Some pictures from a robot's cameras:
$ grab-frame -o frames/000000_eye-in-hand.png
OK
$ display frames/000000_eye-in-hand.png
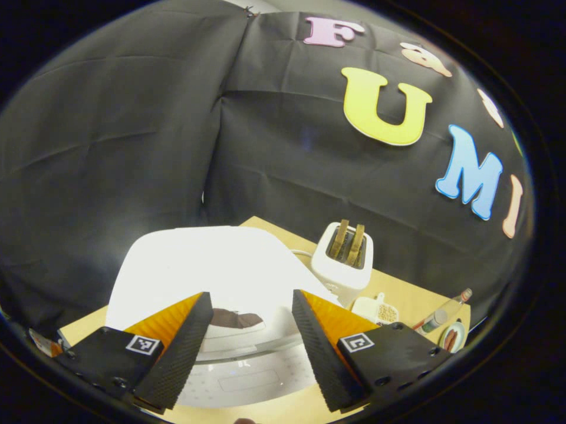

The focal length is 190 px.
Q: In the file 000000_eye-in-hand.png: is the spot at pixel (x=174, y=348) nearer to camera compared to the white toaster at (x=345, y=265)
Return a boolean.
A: true
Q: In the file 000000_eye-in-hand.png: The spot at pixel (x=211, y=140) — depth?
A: Approximately 75.9 cm.
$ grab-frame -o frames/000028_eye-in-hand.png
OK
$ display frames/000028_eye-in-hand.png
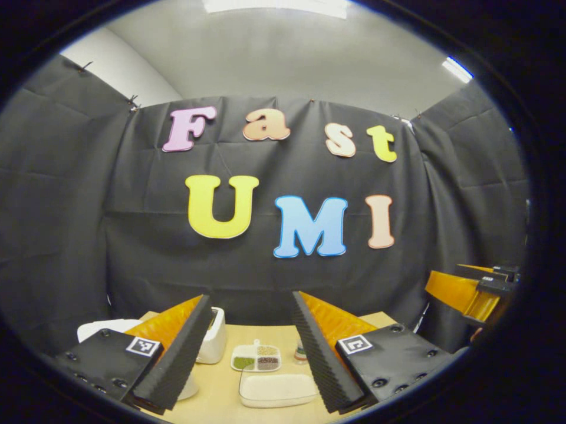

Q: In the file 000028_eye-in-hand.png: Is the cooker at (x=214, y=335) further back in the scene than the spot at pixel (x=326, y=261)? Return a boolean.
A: false
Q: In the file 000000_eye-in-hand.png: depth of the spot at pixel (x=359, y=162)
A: It's 63.8 cm away.
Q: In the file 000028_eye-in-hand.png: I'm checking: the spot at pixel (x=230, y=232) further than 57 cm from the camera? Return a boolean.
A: true
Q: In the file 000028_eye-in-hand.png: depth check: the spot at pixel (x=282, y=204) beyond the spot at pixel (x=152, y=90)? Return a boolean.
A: false
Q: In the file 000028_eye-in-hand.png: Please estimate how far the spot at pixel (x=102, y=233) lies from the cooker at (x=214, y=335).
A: I'd say 88.4 cm.
